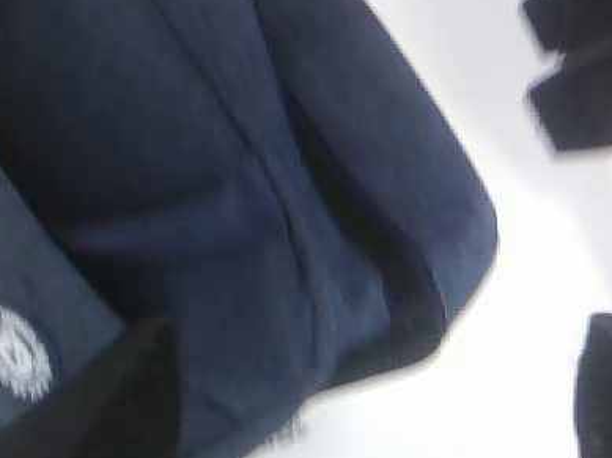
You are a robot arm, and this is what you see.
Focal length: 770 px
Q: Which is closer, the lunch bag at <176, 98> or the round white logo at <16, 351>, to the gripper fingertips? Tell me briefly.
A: closer: the lunch bag
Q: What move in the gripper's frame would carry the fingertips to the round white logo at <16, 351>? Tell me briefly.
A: It's 121 mm left, 80 mm down and 122 mm forward.
